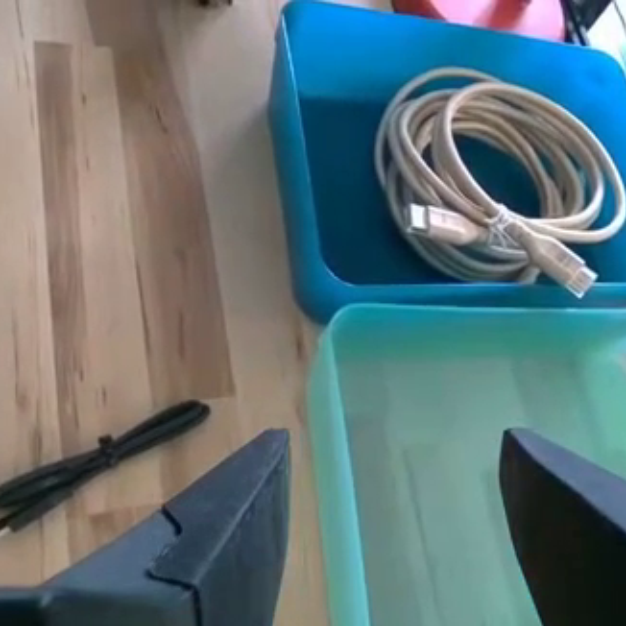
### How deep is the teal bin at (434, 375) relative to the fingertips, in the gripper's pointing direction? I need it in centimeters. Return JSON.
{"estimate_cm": 25.1}

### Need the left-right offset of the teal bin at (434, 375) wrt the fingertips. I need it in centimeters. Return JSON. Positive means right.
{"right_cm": 4.4}

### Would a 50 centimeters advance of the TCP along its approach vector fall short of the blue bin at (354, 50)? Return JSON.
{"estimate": false}

